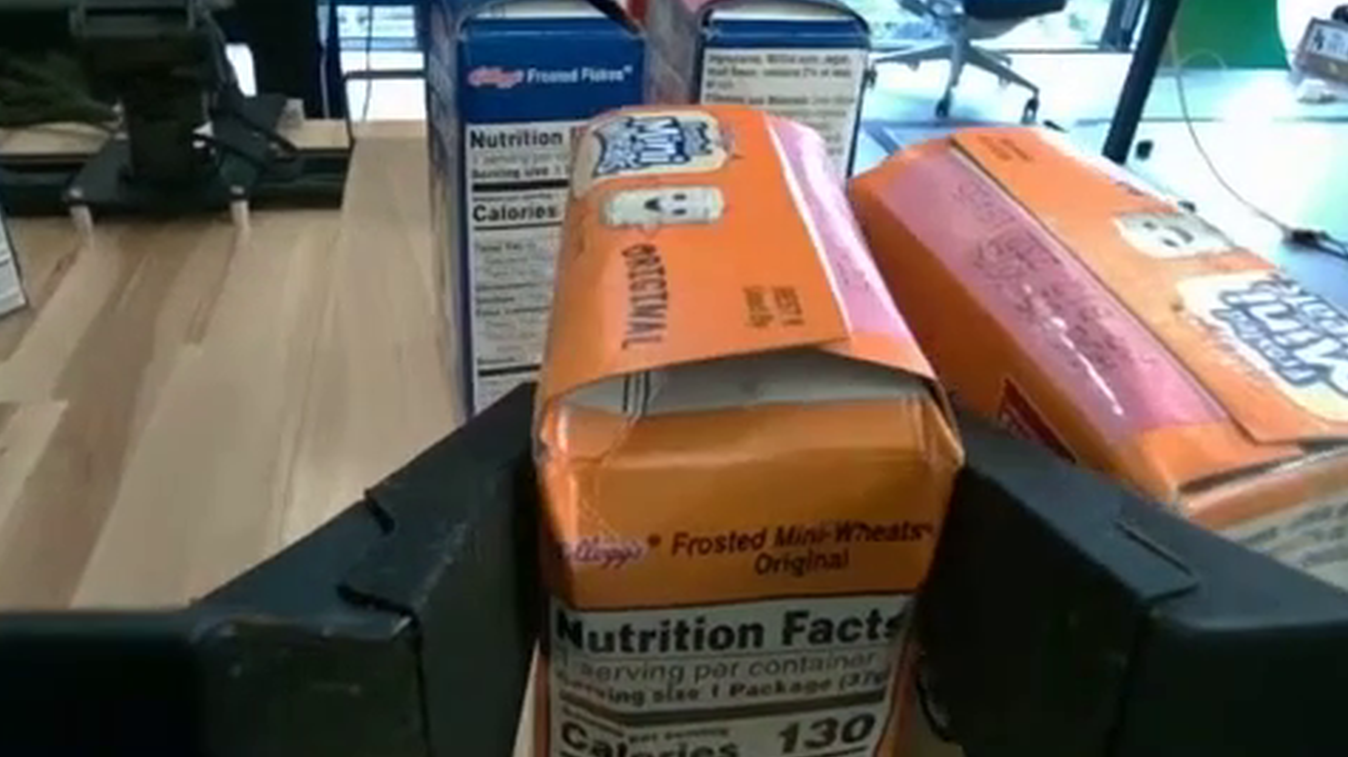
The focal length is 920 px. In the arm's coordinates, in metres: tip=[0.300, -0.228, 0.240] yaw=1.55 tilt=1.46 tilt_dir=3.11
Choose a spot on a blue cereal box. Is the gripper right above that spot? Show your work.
Blue cereal box: pixel (756, 41)
Going straight down, the gripper lands at: (728, 414)
Error right in the picture ≈ 0.013 m
Error up in the picture ≈ 0.111 m
Picture right, in the arm's axes = (cos(yaw), sin(yaw)) = (cos(1.55), sin(1.55)) = (0.021, 1.000)
Picture up, in the arm's axes = (-sin(yaw), cos(yaw)) = (-1.000, 0.021)
Move = error right × picture right + error up × picture up = 0.013 × (0.021, 1.000) + 0.111 × (-1.000, 0.021) = (-0.111, 0.015) m
Target = tip + move = (0.300, -0.228) + (-0.111, 0.015) = (0.189, -0.213) m
Length of the move = √((-0.111)² + 0.015²) = 0.112 m
Lined up (within 0.02 m)? 0.112 ≥ 0.02, so no
